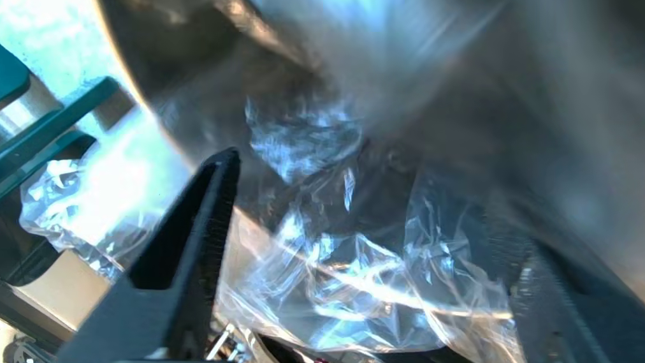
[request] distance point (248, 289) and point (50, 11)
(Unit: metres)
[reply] about 0.807 meters
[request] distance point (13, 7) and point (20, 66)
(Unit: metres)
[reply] about 0.173 meters
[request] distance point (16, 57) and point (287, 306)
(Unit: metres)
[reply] about 1.075 meters
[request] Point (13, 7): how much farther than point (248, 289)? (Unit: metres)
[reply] about 0.607 meters
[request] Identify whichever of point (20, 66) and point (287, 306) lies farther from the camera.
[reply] point (20, 66)
